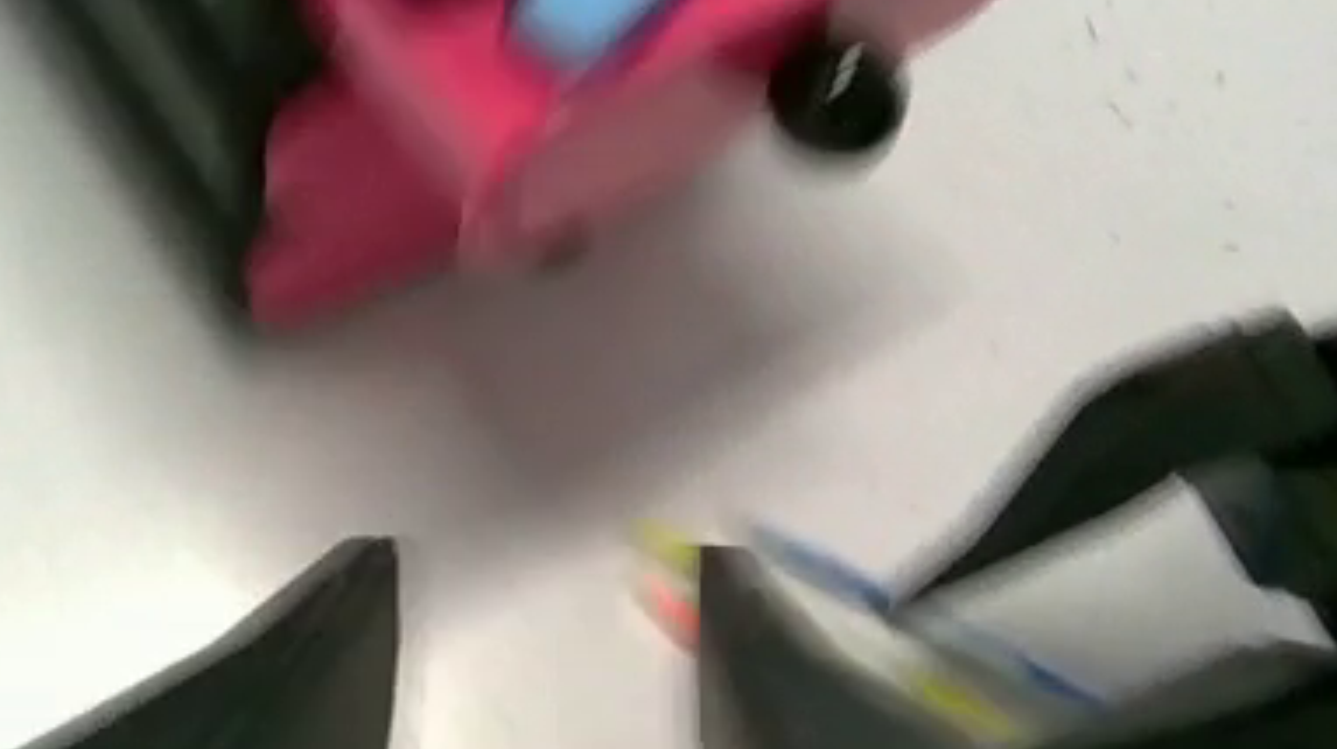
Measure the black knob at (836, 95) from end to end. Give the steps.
Physical size: about 2.8 cm
Edge pixels: (779, 67), (898, 127)
Apparent size = sqrt((898 - 779)^2 + (127 - 67)^2) = 133 px
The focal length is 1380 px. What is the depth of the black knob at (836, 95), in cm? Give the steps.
Depth = focal length * physical size / apparent size = 1380 * 2.8 / 133 = 29.1 cm
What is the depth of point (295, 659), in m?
0.101
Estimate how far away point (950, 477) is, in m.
0.445
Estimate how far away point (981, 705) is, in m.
0.408
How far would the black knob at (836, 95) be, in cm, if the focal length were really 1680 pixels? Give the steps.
Depth = focal length * physical size / apparent size = 1680 * 2.8 / 133 = 35.4 cm
